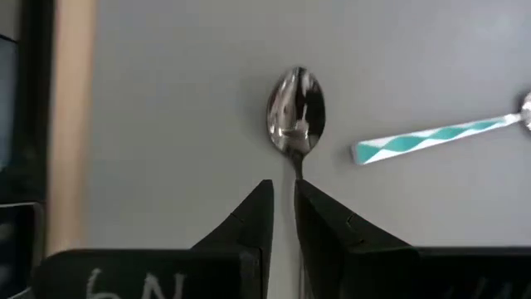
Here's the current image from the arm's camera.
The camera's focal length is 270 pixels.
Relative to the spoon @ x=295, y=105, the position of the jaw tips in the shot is lower.
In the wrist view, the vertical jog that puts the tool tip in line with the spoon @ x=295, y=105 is 0.022 m up.
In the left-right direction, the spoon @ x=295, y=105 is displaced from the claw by 0.009 m right.
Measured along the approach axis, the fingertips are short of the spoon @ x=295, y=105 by 0.065 m.
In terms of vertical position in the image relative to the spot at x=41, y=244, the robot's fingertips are further up.
